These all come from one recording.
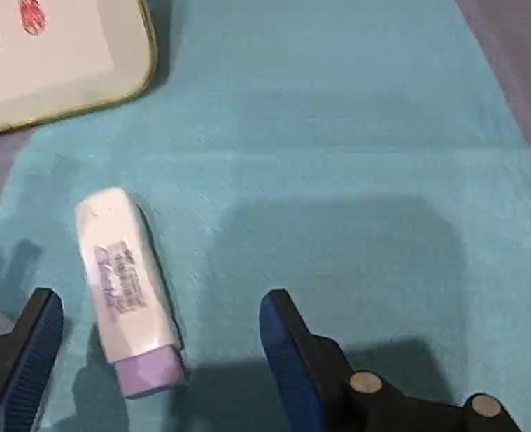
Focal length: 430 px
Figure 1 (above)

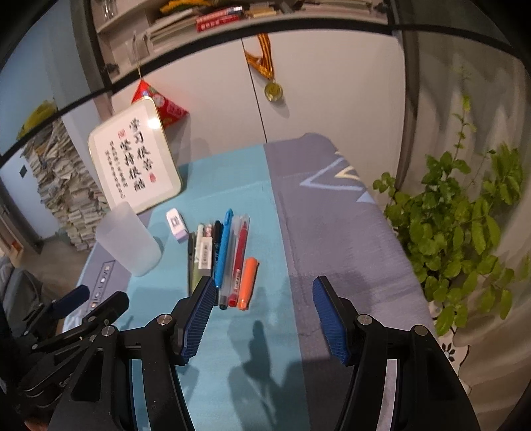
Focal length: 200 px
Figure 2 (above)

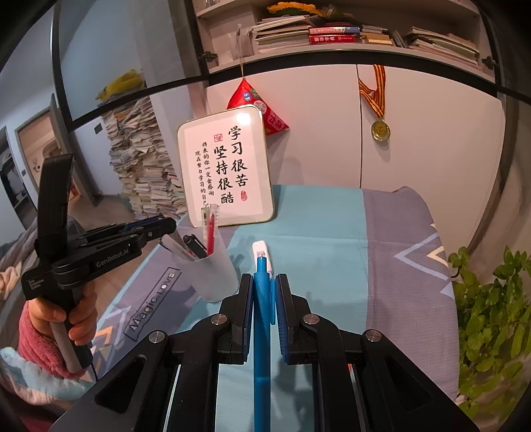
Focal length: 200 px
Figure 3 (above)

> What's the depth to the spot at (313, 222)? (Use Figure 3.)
388 millimeters.
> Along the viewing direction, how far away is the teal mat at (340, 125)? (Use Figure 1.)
189 millimeters.
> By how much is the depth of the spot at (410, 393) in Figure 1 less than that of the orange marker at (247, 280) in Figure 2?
102 millimeters.
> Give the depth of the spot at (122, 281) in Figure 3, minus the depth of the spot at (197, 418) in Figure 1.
956 millimeters.
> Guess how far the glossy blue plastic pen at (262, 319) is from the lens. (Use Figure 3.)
108 millimeters.
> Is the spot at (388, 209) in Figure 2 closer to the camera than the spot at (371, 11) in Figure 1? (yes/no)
No.
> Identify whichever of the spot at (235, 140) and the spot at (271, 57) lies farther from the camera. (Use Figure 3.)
The spot at (271, 57).
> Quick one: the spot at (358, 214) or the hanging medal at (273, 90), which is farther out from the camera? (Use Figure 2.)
The hanging medal at (273, 90).
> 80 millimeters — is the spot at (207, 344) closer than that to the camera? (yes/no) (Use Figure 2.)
No.
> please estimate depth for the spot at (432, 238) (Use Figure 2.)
371 millimeters.
